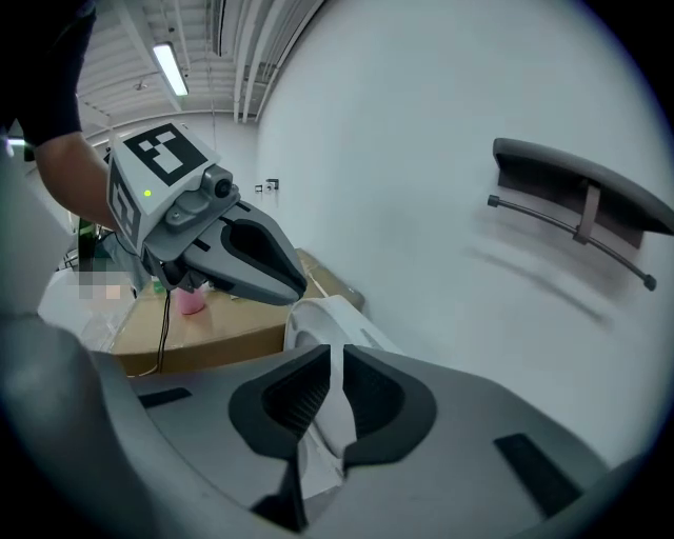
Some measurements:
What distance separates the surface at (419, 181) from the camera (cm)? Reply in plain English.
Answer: Roughly 32.0 cm from the viewpoint.
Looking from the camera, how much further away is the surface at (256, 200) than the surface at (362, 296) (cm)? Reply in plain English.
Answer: 224.5 cm.
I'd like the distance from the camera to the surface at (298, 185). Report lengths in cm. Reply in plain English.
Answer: 94.9 cm or so.
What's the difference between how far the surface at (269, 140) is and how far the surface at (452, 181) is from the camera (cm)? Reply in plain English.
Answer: About 139.5 cm further away.
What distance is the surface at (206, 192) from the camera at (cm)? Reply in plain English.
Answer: Depth: 10.8 cm.
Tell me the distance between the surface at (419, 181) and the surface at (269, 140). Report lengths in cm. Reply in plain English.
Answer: I'd say 221.9 cm.
